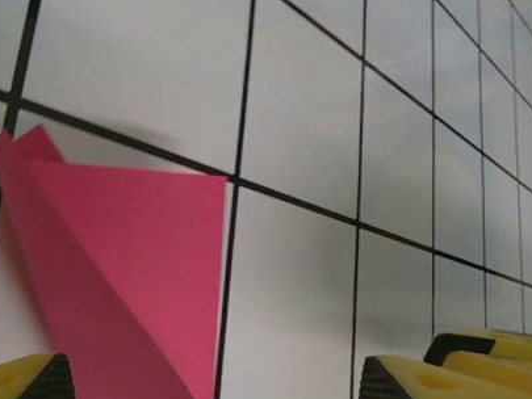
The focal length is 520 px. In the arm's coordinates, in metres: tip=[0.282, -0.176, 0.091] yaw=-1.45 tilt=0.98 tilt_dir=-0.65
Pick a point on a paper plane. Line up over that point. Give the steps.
Paper plane: pixel (133, 305)
Spot straight below the gripper: (13, 342)
Offset right in the picture ≈ 0.027 m
Offset up in the picture ≈ 0.011 m
Picture right, in the arm's axes = (cos(yaw), sin(yaw)) = (cos(-1.45), sin(-1.45)) = (0.121, -0.993)
Picture up, in the arm's axes = (-sin(yaw), cos(yaw)) = (0.993, 0.121)
Move = offset right · picture right + offset up · picture up = 0.027 · (0.121, -0.993) + 0.011 · (0.993, 0.121) = (0.014, -0.025) m
New position = tip + move = (0.282, -0.176) + (0.014, -0.025) = (0.296, -0.201) m
Length of the move = √(0.014² + (-0.025)²) = 0.029 m
Lined up before the move (within 0.02 m)? 0.029 ≥ 0.02, so no
